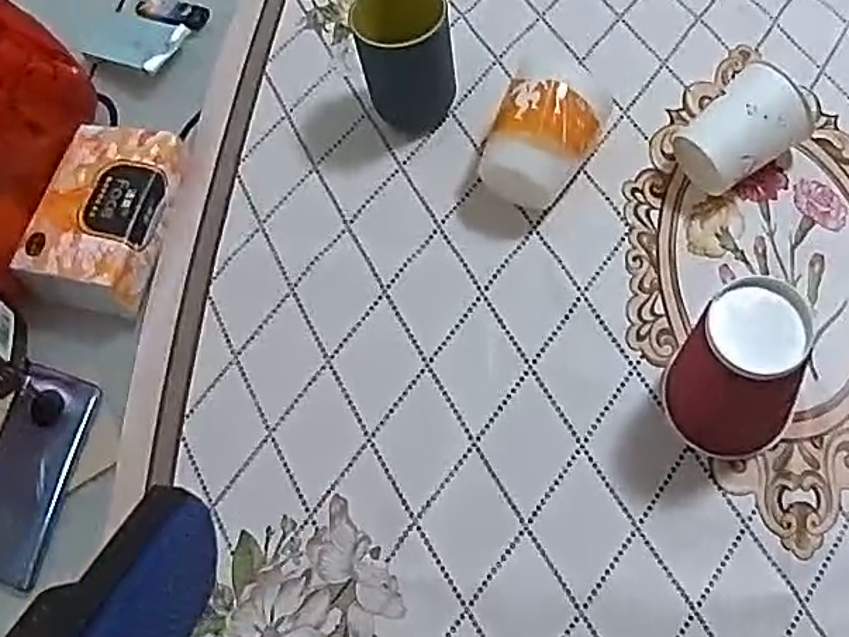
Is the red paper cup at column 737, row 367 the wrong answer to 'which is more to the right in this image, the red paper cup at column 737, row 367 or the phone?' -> no
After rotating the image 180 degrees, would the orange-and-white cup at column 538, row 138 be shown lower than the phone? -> yes
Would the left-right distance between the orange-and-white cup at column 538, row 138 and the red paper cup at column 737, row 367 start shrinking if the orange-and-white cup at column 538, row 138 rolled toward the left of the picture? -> no
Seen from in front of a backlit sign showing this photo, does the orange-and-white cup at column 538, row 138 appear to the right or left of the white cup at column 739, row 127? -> left
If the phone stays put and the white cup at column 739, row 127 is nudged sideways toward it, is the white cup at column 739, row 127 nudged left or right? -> left
